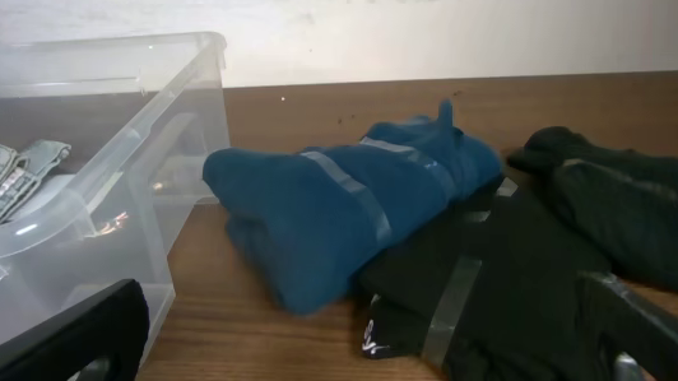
approach-axis distance from the jaw tips to the blue garment at (325, 204): 153 millimeters
L/R of the container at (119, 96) w.r.t. gripper: left
the blue garment at (325, 204) lateral side relative to the gripper: left
end effector approach distance the container: 303 millimeters
